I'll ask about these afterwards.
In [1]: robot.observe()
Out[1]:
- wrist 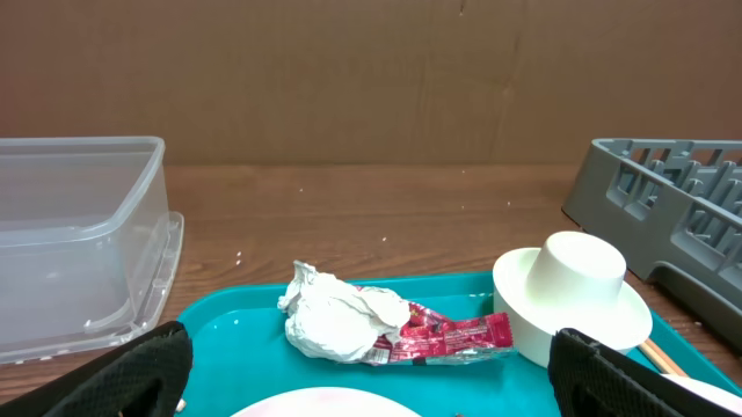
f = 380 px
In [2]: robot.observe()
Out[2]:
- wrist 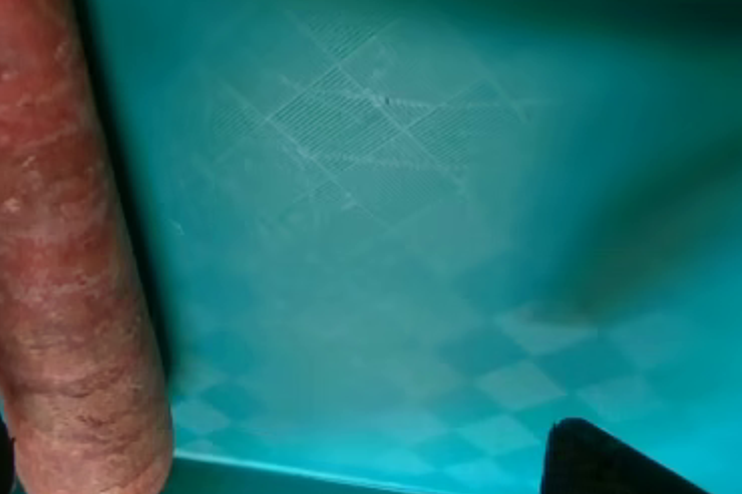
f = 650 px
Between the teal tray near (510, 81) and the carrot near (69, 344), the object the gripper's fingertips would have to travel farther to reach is the teal tray.
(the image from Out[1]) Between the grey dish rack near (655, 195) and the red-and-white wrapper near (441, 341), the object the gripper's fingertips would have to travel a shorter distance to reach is the red-and-white wrapper.
